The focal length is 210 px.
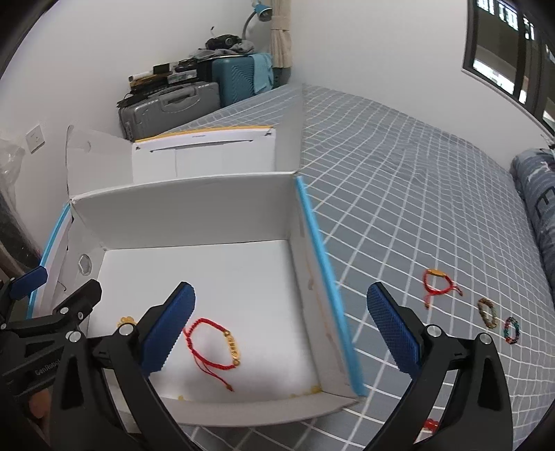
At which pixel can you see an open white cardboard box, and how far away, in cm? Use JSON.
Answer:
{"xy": [187, 212], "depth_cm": 25.3}

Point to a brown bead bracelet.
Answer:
[487, 312]

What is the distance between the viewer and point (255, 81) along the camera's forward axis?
0.94 meters

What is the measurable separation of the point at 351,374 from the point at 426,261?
29.6cm

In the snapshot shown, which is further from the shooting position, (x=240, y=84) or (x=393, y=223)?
(x=240, y=84)

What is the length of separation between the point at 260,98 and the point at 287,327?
1.00 meters

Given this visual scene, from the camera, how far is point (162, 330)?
7.1cm

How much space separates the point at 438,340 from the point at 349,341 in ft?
0.26

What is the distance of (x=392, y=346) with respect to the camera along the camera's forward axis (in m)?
0.08

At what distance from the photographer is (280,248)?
31.1 centimetres

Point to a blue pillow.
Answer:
(541,194)

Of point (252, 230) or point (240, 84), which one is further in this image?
point (240, 84)

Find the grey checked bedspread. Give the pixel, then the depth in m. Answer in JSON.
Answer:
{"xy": [416, 194], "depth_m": 0.472}

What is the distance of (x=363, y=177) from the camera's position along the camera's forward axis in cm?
49.5

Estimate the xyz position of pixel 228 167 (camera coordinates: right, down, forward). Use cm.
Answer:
(-11.7, -12.5, 43.5)

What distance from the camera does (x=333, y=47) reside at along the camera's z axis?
2.743 ft

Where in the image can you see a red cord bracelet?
(213, 345)

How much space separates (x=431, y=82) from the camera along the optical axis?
0.68m

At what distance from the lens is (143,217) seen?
24.4 cm

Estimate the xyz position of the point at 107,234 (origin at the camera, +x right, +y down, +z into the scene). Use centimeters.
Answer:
(-27.7, 1.3, 25.1)

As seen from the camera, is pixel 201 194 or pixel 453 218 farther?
pixel 453 218

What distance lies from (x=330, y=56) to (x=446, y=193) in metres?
0.95

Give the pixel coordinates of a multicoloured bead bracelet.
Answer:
(512, 330)
